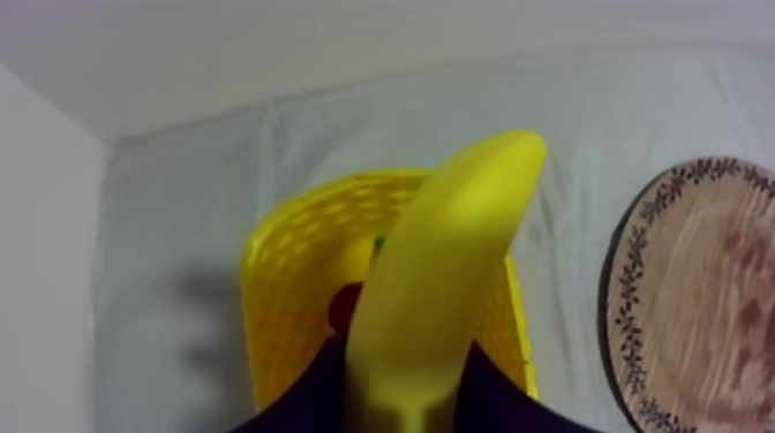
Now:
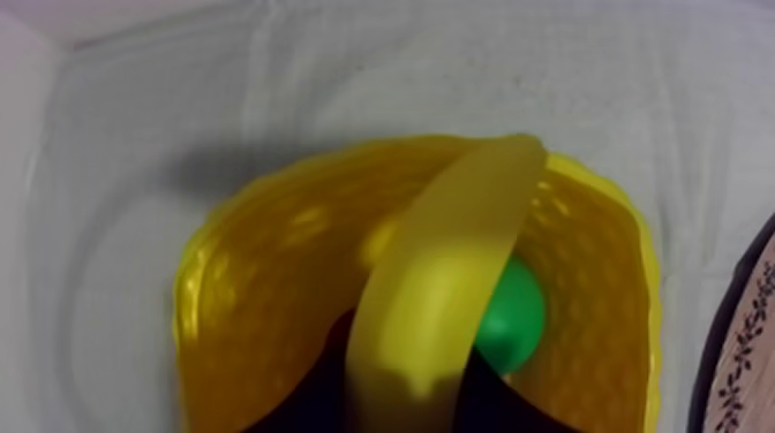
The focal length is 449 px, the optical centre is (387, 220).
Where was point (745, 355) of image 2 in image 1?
[631, 292]
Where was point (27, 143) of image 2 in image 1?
[88, 215]
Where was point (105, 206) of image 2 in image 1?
[160, 254]
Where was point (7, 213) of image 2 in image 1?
[76, 266]
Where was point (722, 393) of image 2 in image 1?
[618, 321]
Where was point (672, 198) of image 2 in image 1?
[551, 196]
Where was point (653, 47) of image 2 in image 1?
[527, 99]
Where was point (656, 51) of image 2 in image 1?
[530, 101]
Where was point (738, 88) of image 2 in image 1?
[597, 111]
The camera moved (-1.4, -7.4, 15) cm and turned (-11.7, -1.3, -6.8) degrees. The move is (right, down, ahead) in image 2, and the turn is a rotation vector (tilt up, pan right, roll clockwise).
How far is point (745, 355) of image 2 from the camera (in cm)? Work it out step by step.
Match in image 1: (631, 292)
Lens distortion: too large to triangulate
Depth ≈ 22.2 cm
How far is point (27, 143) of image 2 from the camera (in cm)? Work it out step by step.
Match in image 1: (88, 215)
Lens distortion: too large to triangulate
Depth ≈ 32.5 cm
